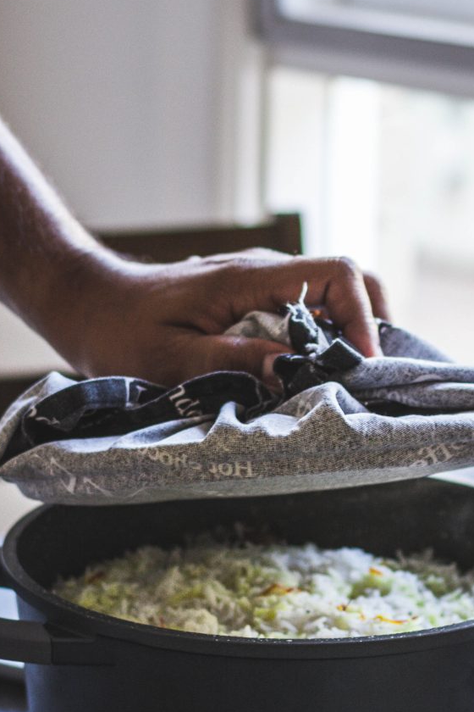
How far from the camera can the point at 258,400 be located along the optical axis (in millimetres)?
787

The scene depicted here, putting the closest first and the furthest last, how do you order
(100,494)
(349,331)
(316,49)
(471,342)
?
(100,494) < (349,331) < (316,49) < (471,342)

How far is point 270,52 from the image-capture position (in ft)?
7.94

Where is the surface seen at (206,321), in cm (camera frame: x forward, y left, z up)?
(91, 2, 2)

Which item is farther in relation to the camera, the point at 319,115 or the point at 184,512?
the point at 319,115

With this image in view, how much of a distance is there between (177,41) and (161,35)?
0.10 feet

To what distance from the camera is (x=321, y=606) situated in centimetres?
78

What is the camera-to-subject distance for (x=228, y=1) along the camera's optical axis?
7.83 feet

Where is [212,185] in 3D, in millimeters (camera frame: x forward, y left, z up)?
(2464, 37, 262)

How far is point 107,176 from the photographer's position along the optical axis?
2573mm

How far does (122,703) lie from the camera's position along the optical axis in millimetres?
712

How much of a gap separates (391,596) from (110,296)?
0.26 metres

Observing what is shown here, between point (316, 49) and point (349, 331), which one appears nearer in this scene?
point (349, 331)

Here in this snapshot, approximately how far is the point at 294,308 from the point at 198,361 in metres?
0.07

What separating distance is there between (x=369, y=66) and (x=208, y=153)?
12.0 inches

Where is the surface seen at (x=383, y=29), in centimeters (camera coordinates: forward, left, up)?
(225, -21, 46)

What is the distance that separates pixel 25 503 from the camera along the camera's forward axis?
2.73 metres

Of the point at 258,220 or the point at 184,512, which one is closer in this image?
the point at 184,512

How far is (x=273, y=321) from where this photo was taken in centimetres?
87

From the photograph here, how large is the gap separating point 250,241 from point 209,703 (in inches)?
39.0

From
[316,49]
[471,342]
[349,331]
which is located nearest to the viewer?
[349,331]

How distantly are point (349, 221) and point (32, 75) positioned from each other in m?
0.57

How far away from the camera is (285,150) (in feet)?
8.20
